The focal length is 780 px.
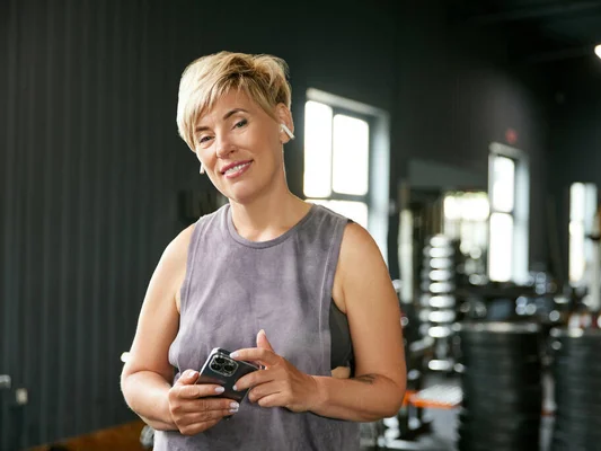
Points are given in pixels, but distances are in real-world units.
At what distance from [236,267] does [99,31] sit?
3.63 metres

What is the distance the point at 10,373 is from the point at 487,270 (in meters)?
7.25

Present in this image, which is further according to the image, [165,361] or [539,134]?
[539,134]

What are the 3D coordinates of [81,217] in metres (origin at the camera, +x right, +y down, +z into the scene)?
(-1.21, -0.05, 4.32)

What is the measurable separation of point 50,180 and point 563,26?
28.5 feet

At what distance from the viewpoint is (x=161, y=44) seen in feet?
16.1

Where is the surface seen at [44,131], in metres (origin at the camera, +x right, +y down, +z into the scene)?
(-1.34, -0.49, 4.09)

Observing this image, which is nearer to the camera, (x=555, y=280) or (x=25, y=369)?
(x=25, y=369)

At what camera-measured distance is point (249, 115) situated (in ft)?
3.74

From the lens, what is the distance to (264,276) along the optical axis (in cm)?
114

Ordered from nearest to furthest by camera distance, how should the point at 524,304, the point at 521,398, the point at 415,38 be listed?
the point at 521,398 → the point at 415,38 → the point at 524,304

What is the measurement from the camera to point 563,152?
41.0 ft

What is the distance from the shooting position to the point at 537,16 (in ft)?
32.4

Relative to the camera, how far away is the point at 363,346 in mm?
1125

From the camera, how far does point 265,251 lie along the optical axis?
3.80 feet

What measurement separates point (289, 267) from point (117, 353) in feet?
12.0

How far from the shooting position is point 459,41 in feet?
30.6

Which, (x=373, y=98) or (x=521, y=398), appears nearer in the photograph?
(x=521, y=398)

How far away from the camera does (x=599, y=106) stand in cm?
1213

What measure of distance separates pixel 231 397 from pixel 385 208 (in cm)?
667

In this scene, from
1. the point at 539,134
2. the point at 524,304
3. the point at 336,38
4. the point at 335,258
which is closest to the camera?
the point at 335,258

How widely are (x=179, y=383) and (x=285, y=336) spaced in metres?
0.16

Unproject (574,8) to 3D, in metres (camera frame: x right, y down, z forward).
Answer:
(3.26, -2.59, 9.21)
